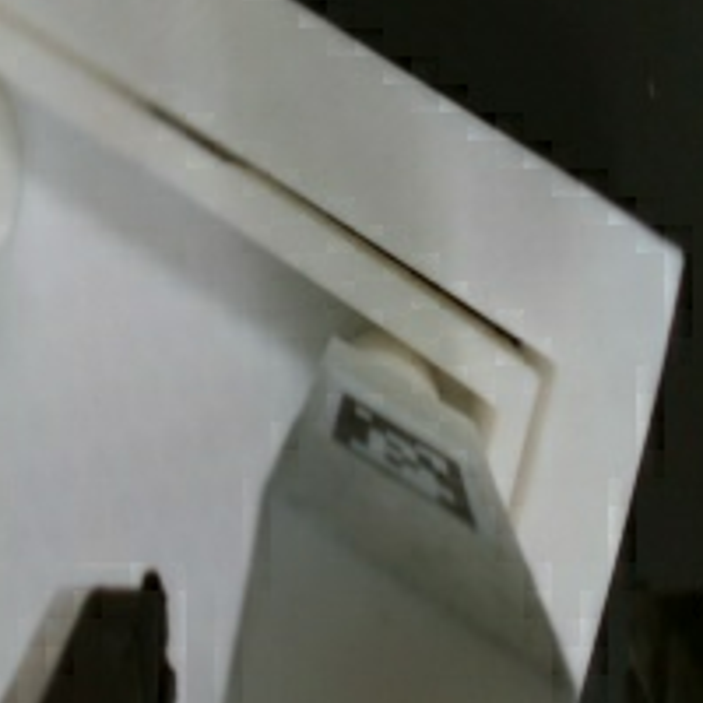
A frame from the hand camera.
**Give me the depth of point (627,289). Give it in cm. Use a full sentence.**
From the viewpoint of this photo, point (627,289) is 10.9 cm away.

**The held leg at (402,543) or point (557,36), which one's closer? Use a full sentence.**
Looking at point (557,36) and the held leg at (402,543), what sits nearer the lens is the held leg at (402,543).

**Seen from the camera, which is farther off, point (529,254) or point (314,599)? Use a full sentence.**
Comparing point (314,599) and point (529,254), the more distant object is point (529,254).

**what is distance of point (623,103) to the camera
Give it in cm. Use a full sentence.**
The distance from the camera to point (623,103) comes out to 13.3 cm.

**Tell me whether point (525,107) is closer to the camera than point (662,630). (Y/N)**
N

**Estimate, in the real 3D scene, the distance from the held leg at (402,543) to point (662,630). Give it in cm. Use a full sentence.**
distance from the held leg at (402,543) to point (662,630) is roughly 4.1 cm

